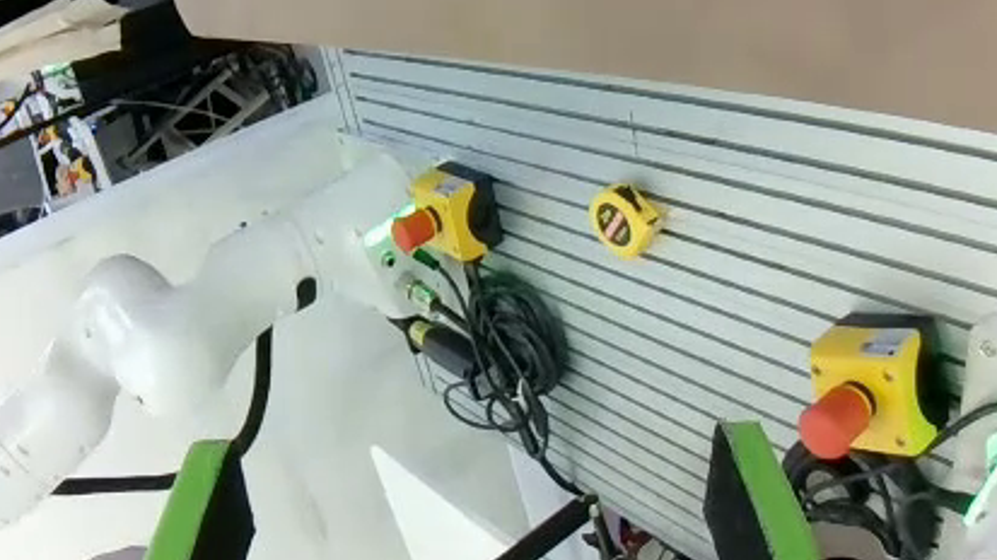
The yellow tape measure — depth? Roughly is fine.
28 in
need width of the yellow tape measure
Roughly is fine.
2 in
